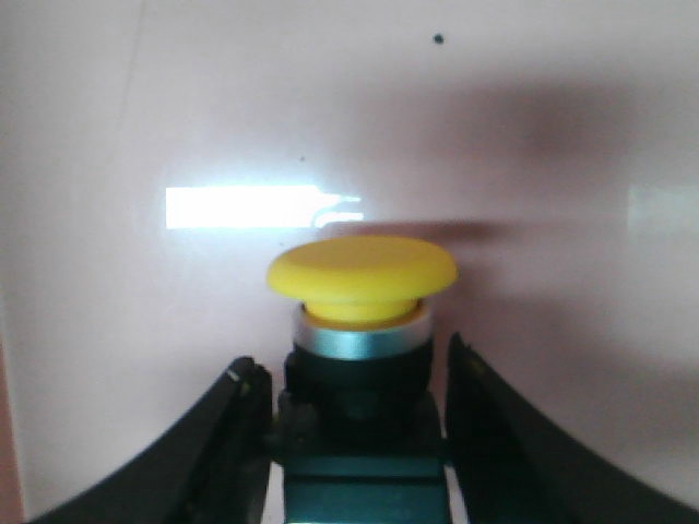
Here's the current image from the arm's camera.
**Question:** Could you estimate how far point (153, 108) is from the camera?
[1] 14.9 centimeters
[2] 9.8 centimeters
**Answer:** 1

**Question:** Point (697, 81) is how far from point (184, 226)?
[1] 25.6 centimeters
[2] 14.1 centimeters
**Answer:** 2

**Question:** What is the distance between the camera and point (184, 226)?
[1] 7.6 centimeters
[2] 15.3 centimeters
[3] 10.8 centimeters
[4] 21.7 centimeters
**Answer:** 2

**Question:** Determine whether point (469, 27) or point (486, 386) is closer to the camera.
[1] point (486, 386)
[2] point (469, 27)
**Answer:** 1

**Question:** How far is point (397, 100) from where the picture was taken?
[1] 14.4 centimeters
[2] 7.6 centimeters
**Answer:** 1

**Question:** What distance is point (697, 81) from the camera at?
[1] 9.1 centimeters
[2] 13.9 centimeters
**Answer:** 2

